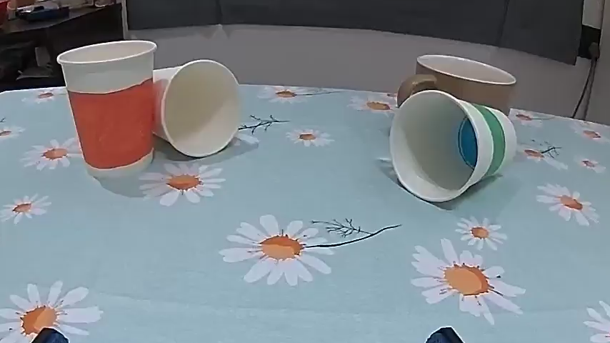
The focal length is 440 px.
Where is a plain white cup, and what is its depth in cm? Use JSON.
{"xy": [196, 96], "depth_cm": 32.6}
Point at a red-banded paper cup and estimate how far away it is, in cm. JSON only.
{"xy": [108, 80], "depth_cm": 26.4}
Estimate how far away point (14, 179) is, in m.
0.312
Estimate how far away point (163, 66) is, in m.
1.040
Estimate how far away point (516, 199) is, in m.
0.287
